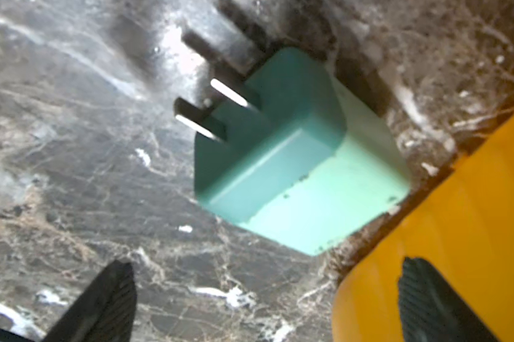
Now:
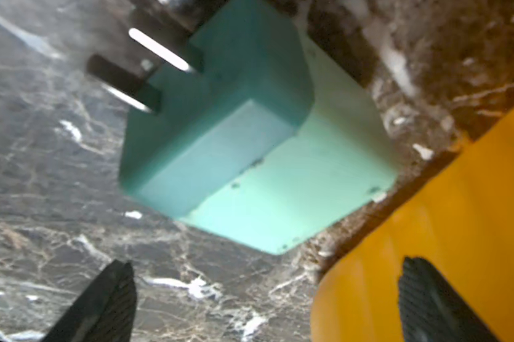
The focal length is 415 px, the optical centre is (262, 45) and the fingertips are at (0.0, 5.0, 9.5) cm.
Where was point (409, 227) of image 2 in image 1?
[417, 234]
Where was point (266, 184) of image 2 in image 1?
[310, 196]
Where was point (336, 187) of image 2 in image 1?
[362, 198]
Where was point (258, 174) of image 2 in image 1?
[304, 187]
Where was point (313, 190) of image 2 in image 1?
[343, 201]
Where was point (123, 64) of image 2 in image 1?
[194, 103]
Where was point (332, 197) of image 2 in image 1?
[358, 207]
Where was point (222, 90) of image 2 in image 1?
[280, 122]
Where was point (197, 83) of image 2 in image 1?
[258, 118]
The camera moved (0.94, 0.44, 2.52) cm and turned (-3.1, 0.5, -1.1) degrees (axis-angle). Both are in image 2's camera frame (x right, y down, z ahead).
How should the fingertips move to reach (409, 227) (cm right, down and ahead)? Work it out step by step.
Match in image 1: (417, 234)
Lens distortion: small, but non-square pixels can throw off triangulation
Depth ~ 13.2 cm
Right of the camera ~ 4.7 cm
Down from the camera ~ 5.4 cm
Offset = (right, down, depth) - fingertips = (4.7, 5.4, 13.2) - (0.0, 5.0, 9.5) = (4.7, 0.4, 3.7) cm
Between the fingers? no
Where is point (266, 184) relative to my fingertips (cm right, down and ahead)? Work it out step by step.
Match in image 1: (310, 196)
Lens distortion: small
With the camera's turn undone = (310, 196) rotated by (3.1, -0.5, 1.1) degrees = (303, 172)
Shift in x = 303 - 266 = 37 px
Pixels from centre = 303 - 262 = 41 px
Depth = (focal length * move right - pixels from centre * move ahead) / shift = (415 * 0.94 - 41 * 2.52) / 37 = (390.1 - 103.32) / 37 = 286.78 / 37 = 7.8 cm
Right of the camera ~ 0.1 cm
Down from the camera ~ 2.4 cm
Offset = (right, down, depth) - fingertips = (0.1, 2.4, 7.8) - (0.0, 5.0, 9.5) = (0.1, -2.6, -1.7) cm
Between the fingers? no
